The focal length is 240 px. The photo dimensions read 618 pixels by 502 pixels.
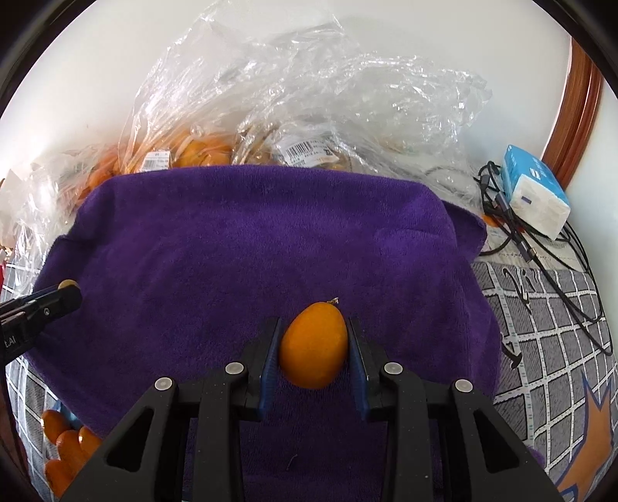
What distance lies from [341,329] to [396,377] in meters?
0.036

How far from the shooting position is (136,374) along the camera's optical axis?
0.105 m

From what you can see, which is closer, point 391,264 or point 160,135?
point 391,264

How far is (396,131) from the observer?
0.222 meters

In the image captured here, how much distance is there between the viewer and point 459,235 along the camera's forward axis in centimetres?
16.5

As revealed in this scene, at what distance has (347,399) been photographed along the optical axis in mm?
106

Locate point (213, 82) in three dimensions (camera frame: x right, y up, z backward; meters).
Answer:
(-0.115, 0.209, -0.198)

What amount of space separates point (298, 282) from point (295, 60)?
23.8cm

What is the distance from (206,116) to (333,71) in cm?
15.3

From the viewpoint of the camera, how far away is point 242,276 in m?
0.151

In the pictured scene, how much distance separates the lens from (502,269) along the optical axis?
155 millimetres

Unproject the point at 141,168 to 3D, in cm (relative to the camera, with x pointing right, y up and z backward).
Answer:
(-20.5, 11.3, -21.3)

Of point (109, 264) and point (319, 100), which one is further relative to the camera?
point (319, 100)

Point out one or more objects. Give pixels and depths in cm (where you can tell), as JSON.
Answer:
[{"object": "grey checked tablecloth", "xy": [549, 332]}, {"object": "blue-and-white tissue pack", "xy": [536, 193]}, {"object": "purple terry towel", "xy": [251, 239], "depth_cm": 16.9}]

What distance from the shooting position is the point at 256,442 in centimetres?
9.2

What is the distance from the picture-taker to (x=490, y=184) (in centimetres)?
23.8

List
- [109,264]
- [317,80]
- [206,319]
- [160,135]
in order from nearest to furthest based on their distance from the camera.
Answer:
1. [206,319]
2. [109,264]
3. [317,80]
4. [160,135]

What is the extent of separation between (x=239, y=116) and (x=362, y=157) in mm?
154
